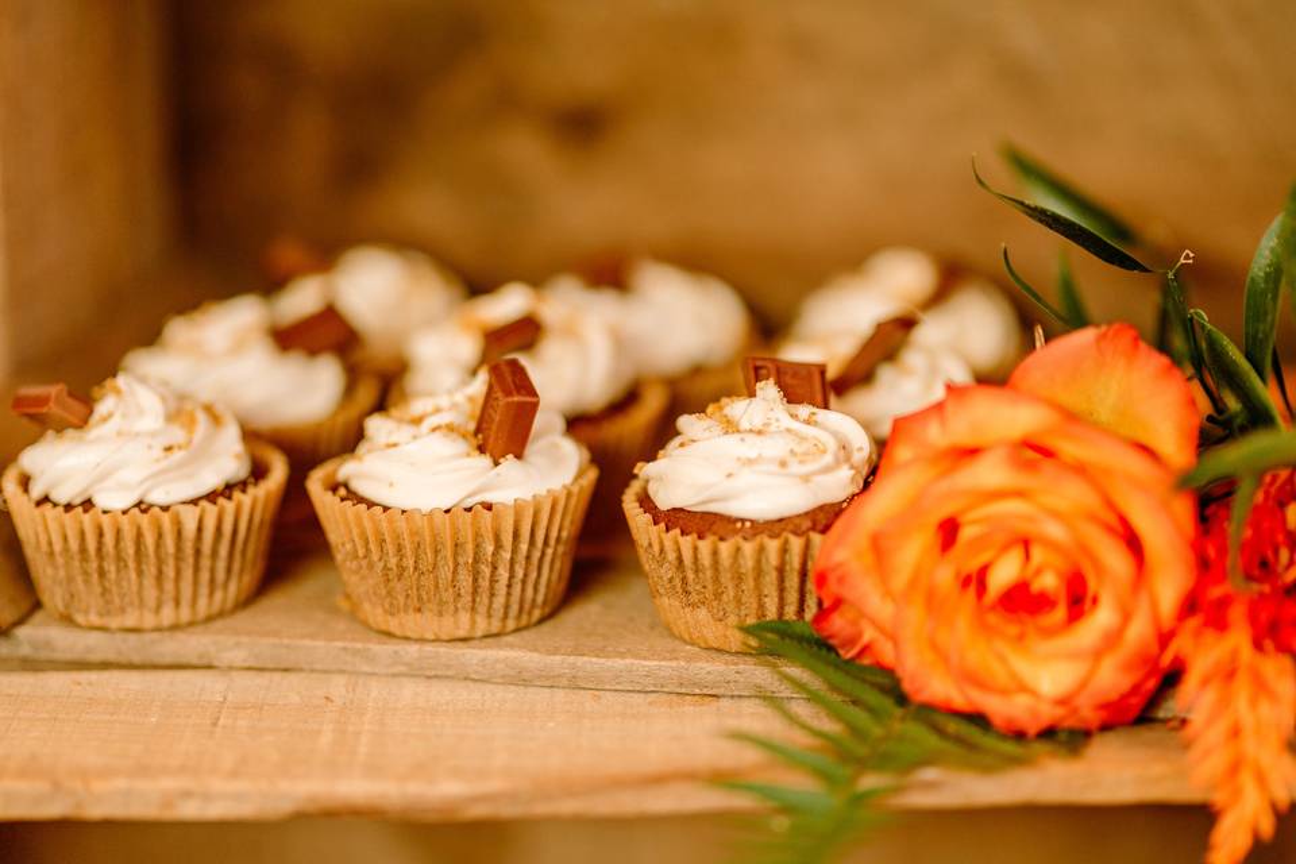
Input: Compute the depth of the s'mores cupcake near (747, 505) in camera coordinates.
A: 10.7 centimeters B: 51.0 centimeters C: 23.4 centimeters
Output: B: 51.0 centimeters
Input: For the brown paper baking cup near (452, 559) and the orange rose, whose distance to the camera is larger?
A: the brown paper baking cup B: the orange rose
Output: A: the brown paper baking cup
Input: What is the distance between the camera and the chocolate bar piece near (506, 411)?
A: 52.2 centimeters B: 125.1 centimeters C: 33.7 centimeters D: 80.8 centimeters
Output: A: 52.2 centimeters
